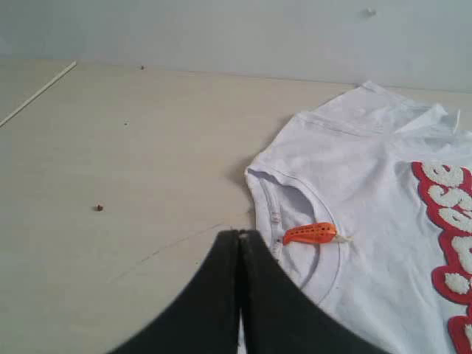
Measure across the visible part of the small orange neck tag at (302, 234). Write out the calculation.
Real size ≈ 5.1 cm
Opposite edges: (282, 236), (338, 232)
Size in pixels = √((338 − 282)² + (236 − 232)²) = 56 px
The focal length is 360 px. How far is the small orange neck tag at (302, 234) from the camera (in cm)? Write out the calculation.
Depth = focal length × real size / size in pixels = 360 × 5.1 / 56 = 32.8 cm
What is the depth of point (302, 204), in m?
0.391
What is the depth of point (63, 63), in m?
0.686
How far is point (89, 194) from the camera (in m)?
0.395
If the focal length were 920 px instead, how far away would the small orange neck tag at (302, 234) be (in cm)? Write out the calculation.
Depth = focal length × real size / size in pixels = 920 × 5.1 / 56 = 83.8 cm
